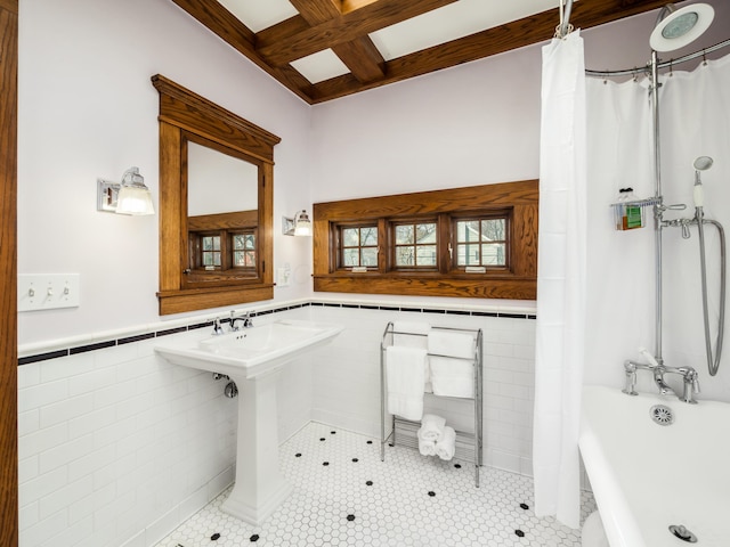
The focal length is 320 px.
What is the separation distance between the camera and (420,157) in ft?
7.16

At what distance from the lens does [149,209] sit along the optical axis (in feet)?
4.27

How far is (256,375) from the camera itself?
1.36m

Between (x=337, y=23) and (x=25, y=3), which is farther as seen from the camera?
(x=337, y=23)

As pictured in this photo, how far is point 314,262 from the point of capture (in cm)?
257

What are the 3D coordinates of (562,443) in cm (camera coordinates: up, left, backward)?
(-70, -81, -131)

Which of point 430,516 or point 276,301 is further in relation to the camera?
point 276,301

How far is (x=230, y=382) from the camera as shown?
1.80 m

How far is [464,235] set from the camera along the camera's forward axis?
216 cm

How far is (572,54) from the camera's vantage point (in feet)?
4.25

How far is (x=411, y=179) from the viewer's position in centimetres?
221

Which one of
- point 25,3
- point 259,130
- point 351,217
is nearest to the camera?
point 25,3

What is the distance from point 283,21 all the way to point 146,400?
2106 millimetres

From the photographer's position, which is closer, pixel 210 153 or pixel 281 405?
pixel 210 153

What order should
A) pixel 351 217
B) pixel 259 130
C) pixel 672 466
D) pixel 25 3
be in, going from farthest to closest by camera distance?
pixel 351 217 → pixel 259 130 → pixel 672 466 → pixel 25 3

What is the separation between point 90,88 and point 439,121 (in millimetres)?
1819

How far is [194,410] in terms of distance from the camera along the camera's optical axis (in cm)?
167

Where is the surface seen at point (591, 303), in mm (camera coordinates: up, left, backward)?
(-161, -1203, -1700)

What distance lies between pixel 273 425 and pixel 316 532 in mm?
534

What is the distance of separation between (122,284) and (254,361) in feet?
2.21

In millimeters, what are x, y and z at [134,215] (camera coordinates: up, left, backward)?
(254, 1020, -1413)

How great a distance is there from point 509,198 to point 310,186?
1473 millimetres

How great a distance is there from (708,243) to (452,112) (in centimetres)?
150
